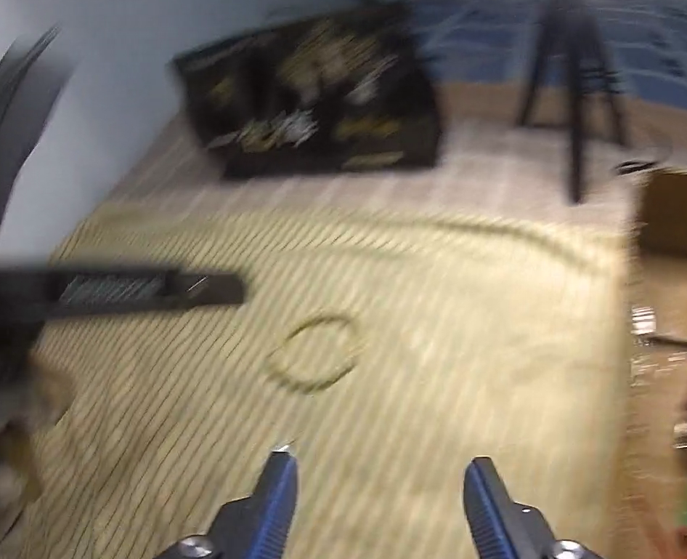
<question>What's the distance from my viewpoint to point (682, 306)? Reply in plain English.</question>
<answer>Around 21.2 cm.</answer>
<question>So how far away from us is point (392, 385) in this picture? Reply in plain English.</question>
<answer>It's about 23.8 cm away.</answer>
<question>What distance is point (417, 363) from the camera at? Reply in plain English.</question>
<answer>24.4 cm from the camera.</answer>
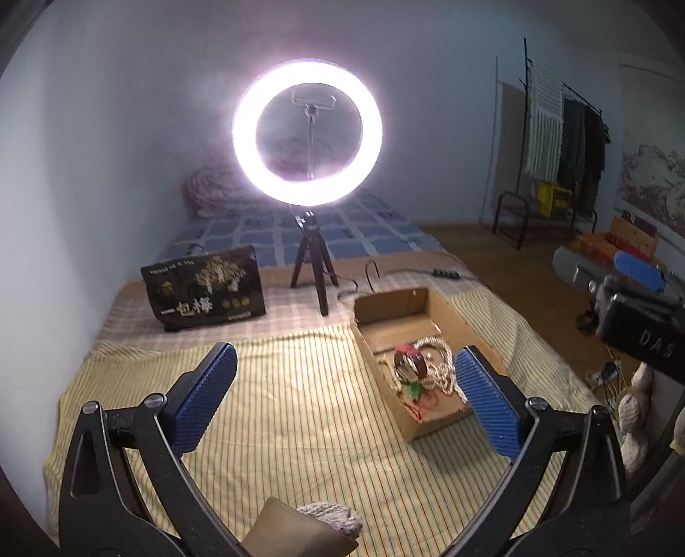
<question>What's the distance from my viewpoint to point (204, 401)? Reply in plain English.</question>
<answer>Around 7.6 cm.</answer>
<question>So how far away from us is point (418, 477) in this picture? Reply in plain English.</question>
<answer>It's about 23.8 cm away.</answer>
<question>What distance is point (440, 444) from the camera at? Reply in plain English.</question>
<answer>27.4 cm from the camera.</answer>
